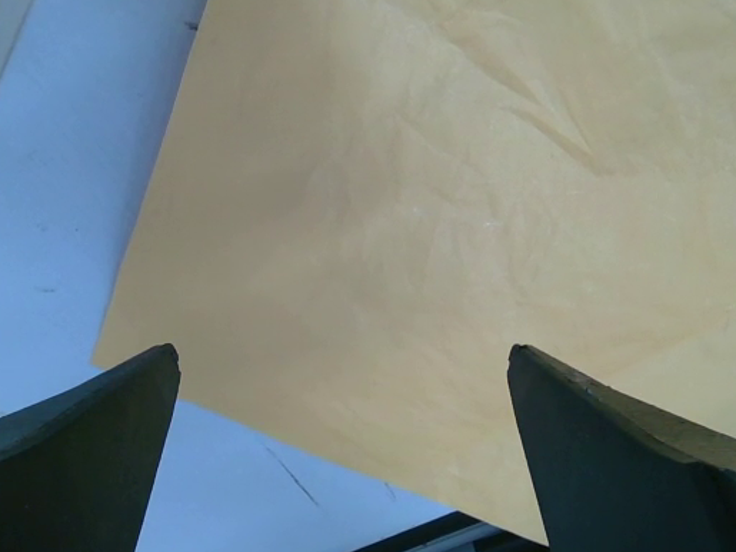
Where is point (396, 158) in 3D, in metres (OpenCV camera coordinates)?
(0.011, -0.046, 0.220)

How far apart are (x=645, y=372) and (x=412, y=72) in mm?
182

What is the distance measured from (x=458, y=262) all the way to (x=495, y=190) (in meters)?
0.034

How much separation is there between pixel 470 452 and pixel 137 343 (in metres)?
0.175

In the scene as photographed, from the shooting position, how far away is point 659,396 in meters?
0.280

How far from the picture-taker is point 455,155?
22.1 centimetres

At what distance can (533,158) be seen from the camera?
0.223m

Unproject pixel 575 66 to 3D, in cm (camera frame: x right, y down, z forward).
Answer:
(7.5, -7.6, 20.8)

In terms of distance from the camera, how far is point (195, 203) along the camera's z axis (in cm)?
22.5

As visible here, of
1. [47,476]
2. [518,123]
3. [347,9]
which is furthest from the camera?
[518,123]

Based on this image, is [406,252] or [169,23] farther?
[406,252]

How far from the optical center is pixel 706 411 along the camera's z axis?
0.286m

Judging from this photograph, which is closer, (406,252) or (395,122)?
(395,122)

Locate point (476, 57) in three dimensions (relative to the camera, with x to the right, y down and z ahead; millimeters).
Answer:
(39, -78, 205)

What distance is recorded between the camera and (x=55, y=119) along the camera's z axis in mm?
208

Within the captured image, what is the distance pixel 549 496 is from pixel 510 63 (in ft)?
0.500

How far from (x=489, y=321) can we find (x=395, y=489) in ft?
0.373

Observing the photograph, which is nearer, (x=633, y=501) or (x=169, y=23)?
(x=633, y=501)

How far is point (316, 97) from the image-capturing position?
209mm

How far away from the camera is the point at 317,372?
26.4 cm

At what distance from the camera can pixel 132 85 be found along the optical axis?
0.670ft

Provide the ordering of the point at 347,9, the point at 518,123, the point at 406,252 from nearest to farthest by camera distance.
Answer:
the point at 347,9
the point at 518,123
the point at 406,252

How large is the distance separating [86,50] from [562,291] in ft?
0.697
